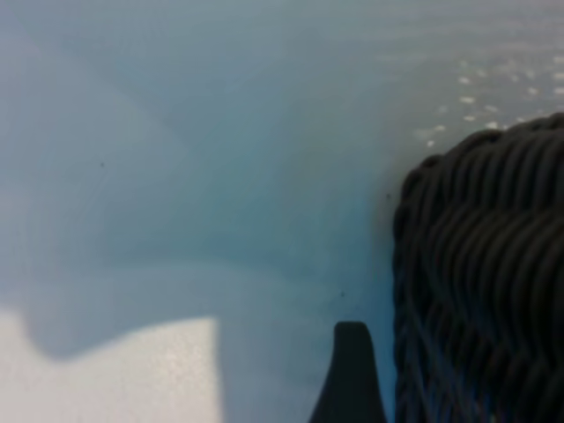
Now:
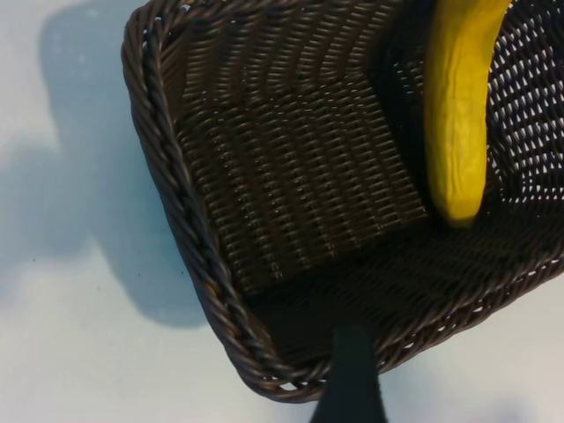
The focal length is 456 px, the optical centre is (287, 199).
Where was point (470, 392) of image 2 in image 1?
out of view
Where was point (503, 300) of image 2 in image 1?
out of view
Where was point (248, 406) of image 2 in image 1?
out of view
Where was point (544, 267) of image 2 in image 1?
out of view
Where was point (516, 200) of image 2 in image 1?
out of view
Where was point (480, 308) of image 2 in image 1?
out of view
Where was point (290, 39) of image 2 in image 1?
out of view
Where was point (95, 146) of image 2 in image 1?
[229, 209]
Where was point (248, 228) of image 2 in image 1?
out of view
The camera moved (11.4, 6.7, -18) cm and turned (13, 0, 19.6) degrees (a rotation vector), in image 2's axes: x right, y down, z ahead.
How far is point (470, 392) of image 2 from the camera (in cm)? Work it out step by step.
Same point in image 1: out of view, so can't triangulate
Estimated depth ≈ 36.1 cm
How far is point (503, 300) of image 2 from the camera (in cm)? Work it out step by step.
Same point in image 1: out of view, so can't triangulate
Estimated depth ≈ 26.9 cm
